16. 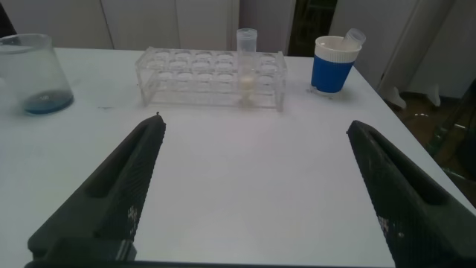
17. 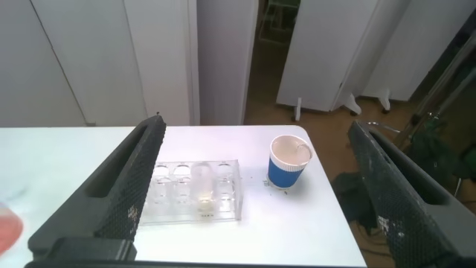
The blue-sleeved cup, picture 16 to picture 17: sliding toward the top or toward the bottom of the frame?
toward the bottom
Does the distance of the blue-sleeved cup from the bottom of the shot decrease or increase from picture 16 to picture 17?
decrease
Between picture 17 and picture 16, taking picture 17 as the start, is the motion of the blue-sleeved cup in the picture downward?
no
